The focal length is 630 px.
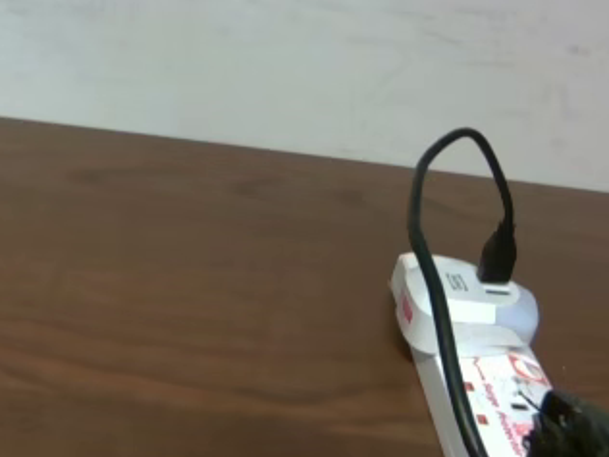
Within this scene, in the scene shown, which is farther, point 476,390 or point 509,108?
point 509,108

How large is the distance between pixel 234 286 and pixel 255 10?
275mm

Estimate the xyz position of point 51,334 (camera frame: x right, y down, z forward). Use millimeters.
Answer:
(-143, 60, 337)

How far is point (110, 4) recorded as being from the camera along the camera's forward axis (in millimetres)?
540

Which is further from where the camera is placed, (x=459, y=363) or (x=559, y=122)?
(x=559, y=122)

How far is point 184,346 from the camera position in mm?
348

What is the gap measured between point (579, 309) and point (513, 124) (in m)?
0.242

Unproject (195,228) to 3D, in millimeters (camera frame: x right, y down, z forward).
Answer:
(-81, 0, 456)

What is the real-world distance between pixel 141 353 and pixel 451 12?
1.345 feet

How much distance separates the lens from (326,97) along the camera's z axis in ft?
1.968

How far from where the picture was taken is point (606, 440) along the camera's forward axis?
0.082 metres

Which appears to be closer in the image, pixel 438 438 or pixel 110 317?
pixel 438 438

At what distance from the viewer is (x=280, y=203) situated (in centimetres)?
50.7

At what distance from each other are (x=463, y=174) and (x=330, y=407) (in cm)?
33.5

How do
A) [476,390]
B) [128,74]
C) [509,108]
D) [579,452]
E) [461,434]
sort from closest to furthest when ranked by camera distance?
1. [579,452]
2. [461,434]
3. [476,390]
4. [128,74]
5. [509,108]

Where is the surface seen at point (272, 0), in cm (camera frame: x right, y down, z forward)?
(-2.9, -19.9, 55.1)

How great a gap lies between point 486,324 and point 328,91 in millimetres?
313

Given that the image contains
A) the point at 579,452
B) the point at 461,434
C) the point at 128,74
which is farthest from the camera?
the point at 128,74

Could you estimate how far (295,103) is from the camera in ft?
1.970

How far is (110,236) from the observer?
0.431 meters

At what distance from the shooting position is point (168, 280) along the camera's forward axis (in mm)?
397

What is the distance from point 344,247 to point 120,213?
16.8cm

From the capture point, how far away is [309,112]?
23.87 inches
